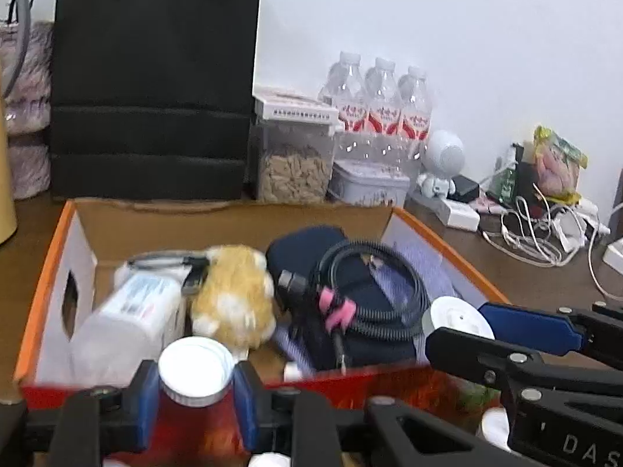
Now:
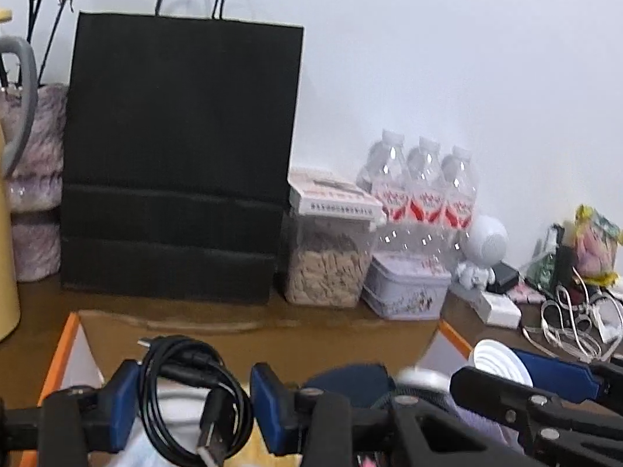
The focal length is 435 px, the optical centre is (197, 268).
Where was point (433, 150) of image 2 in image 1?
[389, 69]
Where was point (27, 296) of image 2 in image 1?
[22, 208]
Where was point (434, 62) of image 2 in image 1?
out of view
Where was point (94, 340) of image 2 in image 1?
[88, 225]
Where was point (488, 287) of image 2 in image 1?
[449, 196]
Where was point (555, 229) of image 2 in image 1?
[514, 147]
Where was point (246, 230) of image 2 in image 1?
[217, 138]
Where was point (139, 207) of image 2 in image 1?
[121, 122]
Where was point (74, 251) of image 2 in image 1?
[63, 166]
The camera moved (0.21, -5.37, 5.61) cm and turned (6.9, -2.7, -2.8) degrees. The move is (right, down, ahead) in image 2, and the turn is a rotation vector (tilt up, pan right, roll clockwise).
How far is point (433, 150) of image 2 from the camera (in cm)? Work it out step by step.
Same point in image 1: (389, 69)
Lens distortion: too large to triangulate
Depth by eye ≈ 53.4 cm
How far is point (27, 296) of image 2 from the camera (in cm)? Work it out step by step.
Same point in image 1: (22, 208)
Lens distortion: too large to triangulate
Depth by eye ≈ 48.5 cm
